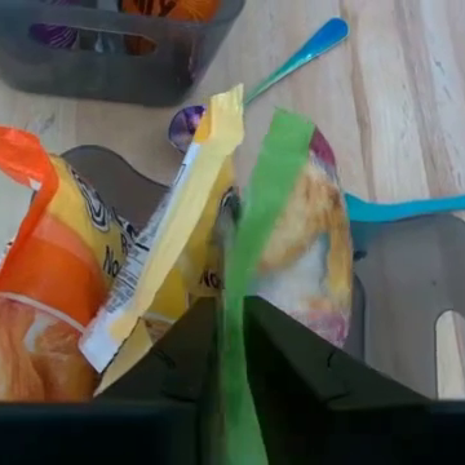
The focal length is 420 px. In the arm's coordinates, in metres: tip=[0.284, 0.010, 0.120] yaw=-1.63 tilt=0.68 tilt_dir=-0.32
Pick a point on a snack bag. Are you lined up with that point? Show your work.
Snack bag: at (289, 246)
Going straight down, the gripper lands at: (162, 338)
Error right in the image ≈ 0.017 m
Error up in the image ≈ 0.018 m
Image right, in the arm's axes = (cos(yaw), sin(yaw)) = (cos(-1.63), sin(-1.63)) = (-0.059, -0.998)
Image up, in the arm's axes = (-sin(yaw), cos(yaw)) = (0.998, -0.059)
Move = error right × image right + error up × image up = 0.017 × (-0.059, -0.998) + 0.018 × (0.998, -0.059) = (0.017, -0.018) m
New position = tip + move = (0.284, 0.010) + (0.017, -0.018) = (0.301, -0.008) m
Distance to move = √(0.017² + (-0.018)²) = 0.025 m
Lined up (within 0.02 m)? 0.025 ≥ 0.02, so no
